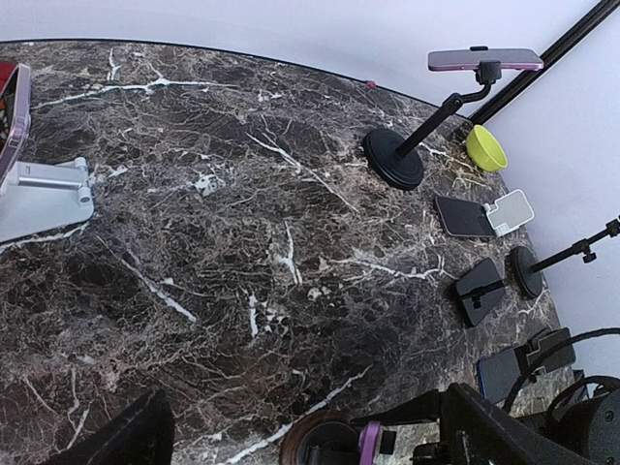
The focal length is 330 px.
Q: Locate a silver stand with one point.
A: (x=44, y=194)
